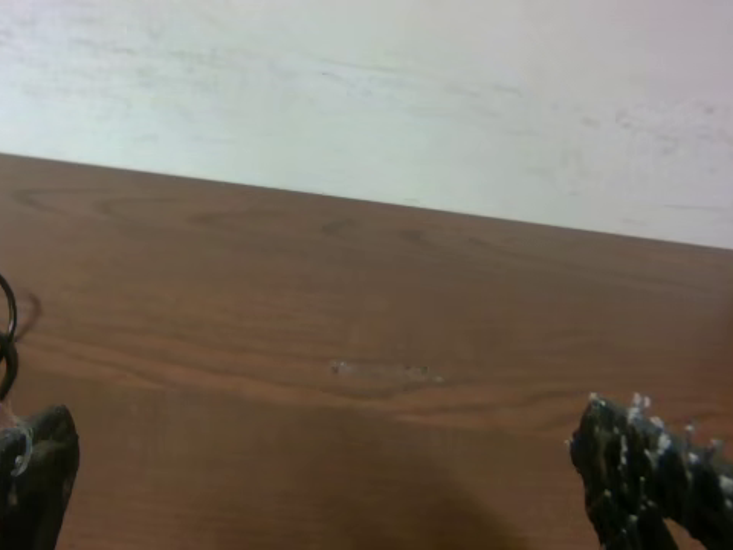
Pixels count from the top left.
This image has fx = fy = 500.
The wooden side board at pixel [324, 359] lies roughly 0.27 m from the fingertips.
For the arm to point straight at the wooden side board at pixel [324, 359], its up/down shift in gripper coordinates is 0.14 m down.
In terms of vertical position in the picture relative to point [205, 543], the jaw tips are further up.
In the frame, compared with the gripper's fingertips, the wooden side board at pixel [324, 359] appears higher.
